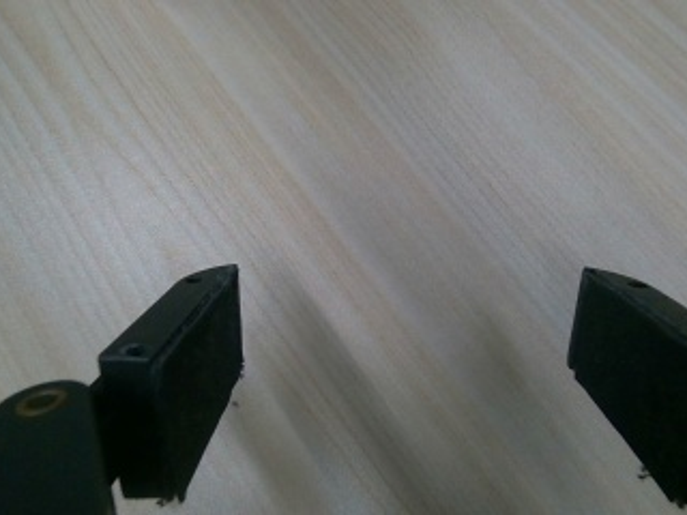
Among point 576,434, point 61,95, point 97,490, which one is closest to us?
point 97,490

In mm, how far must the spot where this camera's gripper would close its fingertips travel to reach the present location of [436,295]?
18

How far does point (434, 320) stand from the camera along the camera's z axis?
0.123 metres

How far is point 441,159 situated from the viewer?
0.430 feet

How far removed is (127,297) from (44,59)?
0.255 feet

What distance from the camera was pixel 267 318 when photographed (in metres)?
0.125

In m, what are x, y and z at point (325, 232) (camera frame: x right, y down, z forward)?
(-0.005, -0.007, 0.129)

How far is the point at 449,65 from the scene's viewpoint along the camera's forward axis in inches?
5.37

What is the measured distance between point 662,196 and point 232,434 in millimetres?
133

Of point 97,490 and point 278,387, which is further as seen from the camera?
point 278,387

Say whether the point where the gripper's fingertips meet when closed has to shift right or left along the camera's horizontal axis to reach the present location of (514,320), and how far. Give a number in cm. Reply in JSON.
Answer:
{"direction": "right", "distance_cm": 3.2}

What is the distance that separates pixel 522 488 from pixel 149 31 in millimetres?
165

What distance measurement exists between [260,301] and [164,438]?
0.063m

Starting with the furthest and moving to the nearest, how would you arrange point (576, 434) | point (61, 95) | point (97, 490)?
point (61, 95) > point (576, 434) > point (97, 490)

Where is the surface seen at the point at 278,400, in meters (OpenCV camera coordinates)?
(-0.017, 0.037, 0.121)

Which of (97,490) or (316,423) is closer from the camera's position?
(97,490)

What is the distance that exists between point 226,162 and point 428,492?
10.3 centimetres

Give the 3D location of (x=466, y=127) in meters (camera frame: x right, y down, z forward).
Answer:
(0.036, -0.037, 0.133)

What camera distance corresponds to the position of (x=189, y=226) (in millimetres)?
130

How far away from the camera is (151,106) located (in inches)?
5.41

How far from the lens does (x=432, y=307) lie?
12.4 centimetres

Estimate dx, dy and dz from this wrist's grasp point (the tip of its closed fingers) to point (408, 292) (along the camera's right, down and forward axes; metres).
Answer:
(0.005, 0.003, 0.013)

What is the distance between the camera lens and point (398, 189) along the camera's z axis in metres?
0.130

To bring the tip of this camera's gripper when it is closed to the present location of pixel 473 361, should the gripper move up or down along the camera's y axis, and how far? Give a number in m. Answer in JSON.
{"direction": "down", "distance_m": 0.021}

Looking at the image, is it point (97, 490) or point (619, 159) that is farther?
point (619, 159)

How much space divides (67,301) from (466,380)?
0.108 m

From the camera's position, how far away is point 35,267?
0.130m
